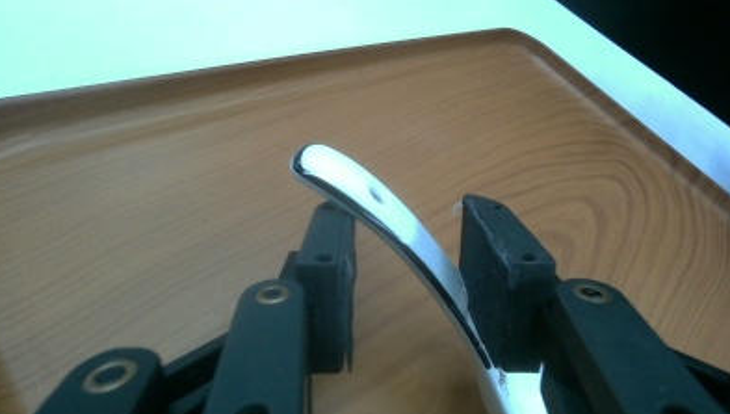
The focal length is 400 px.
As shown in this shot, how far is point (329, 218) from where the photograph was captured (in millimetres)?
86

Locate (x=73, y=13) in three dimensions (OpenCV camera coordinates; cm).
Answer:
(-12.6, -8.4, 17.4)

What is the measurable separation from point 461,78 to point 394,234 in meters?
0.208

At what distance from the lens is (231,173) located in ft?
0.488

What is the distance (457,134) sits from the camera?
0.220 m

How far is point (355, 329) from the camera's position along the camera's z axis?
0.424ft

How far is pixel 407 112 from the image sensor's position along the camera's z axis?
21.5 cm

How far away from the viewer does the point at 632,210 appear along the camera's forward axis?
0.791 ft

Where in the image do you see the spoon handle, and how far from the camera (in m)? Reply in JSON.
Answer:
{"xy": [385, 212], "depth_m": 0.083}

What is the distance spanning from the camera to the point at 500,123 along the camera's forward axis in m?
0.245

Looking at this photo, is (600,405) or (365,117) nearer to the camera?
(600,405)

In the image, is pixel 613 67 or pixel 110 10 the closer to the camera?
pixel 110 10

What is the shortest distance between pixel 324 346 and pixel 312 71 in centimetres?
15.9

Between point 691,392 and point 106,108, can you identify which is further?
point 106,108

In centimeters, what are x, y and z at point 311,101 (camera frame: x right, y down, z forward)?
(-2.6, -5.0, 19.2)

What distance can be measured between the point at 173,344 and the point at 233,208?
0.159 ft

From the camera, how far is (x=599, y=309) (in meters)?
0.065

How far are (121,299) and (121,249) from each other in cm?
1.6
